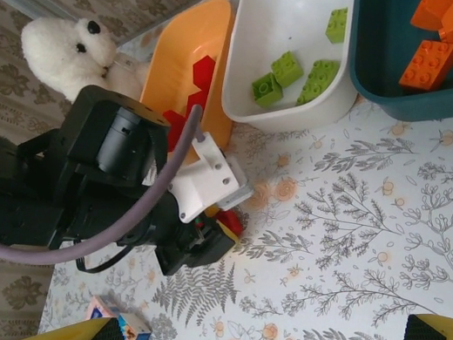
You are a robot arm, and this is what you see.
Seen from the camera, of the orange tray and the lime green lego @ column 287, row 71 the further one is the orange tray.
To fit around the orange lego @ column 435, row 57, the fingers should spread 1.4in.
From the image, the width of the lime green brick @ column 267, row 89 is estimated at 1.4in.
